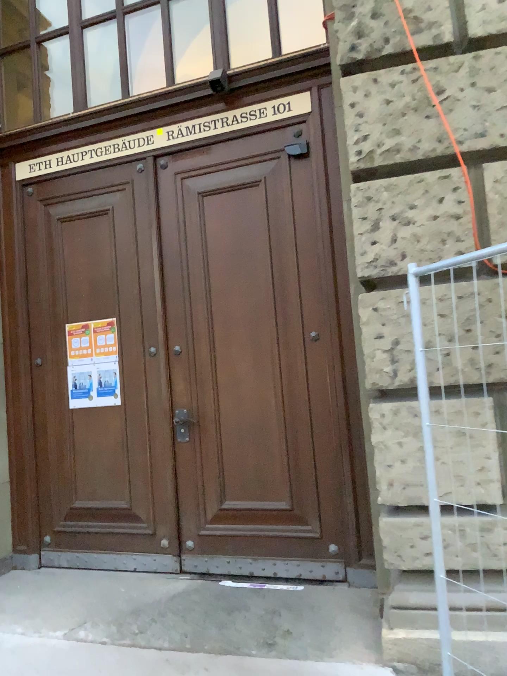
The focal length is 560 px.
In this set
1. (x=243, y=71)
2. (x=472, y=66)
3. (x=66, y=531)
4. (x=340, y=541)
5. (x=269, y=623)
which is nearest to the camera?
(x=472, y=66)

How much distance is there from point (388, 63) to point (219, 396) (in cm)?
212

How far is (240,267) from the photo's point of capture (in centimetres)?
360

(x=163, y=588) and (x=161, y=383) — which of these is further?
(x=161, y=383)

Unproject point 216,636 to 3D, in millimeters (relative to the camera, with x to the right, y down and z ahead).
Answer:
(-174, 1489, 2732)

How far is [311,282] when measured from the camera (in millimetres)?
3424

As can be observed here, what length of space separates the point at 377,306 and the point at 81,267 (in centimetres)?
235

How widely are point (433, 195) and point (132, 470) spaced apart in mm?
2601

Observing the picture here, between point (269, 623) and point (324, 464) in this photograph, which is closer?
point (269, 623)

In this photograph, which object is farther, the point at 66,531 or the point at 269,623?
the point at 66,531

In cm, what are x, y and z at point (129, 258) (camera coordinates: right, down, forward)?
(-85, -50, 388)

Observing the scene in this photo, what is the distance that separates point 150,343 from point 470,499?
7.33 feet

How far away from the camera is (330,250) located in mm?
3389

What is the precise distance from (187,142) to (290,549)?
270 centimetres

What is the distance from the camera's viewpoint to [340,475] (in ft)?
10.8

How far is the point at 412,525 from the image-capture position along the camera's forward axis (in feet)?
8.00

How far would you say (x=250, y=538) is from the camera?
3508 millimetres

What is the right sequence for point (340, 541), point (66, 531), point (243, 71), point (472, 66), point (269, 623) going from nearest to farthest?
point (472, 66) < point (269, 623) < point (340, 541) < point (243, 71) < point (66, 531)

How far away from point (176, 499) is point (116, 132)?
254 cm

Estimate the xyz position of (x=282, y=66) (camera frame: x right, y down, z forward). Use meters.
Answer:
(0.19, -1.63, 3.46)

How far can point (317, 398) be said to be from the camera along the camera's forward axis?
3383 mm

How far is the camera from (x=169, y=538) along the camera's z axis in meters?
3.69

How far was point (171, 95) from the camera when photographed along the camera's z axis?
373 cm
